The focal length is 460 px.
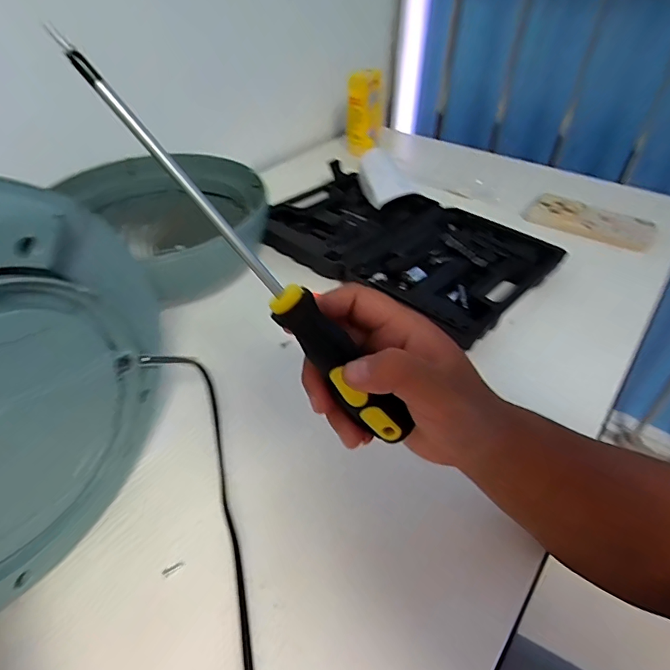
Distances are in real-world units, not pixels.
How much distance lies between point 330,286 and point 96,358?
0.315 m

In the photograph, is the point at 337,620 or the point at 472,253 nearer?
the point at 337,620

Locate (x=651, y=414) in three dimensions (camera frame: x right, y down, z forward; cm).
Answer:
(75.9, 19.2, 109.5)

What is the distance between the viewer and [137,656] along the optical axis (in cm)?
25.9

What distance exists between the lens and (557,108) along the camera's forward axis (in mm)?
887

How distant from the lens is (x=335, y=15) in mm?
946

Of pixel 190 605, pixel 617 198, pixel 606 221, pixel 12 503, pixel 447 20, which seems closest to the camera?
pixel 12 503

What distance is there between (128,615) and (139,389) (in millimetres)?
137

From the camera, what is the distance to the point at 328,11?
96.3cm

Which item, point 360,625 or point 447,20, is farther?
point 447,20

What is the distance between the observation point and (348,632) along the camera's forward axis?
0.917 feet

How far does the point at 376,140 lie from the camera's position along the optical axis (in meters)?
0.858

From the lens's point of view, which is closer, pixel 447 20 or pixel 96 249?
pixel 96 249

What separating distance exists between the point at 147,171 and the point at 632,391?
1.123 metres

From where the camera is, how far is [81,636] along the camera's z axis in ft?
0.880

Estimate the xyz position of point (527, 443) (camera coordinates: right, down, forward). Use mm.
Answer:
(107, 61, 254)

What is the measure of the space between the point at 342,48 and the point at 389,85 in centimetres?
13.0

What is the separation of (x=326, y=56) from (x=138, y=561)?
105.4 centimetres

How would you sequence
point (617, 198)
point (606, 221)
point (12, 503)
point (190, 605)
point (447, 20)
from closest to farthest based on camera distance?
point (12, 503)
point (190, 605)
point (606, 221)
point (617, 198)
point (447, 20)

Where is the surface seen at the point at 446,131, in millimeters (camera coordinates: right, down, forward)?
(292, -532, 1191)

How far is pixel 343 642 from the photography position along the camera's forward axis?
0.276 meters

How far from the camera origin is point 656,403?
107.4 centimetres

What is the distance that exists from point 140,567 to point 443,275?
0.423 metres
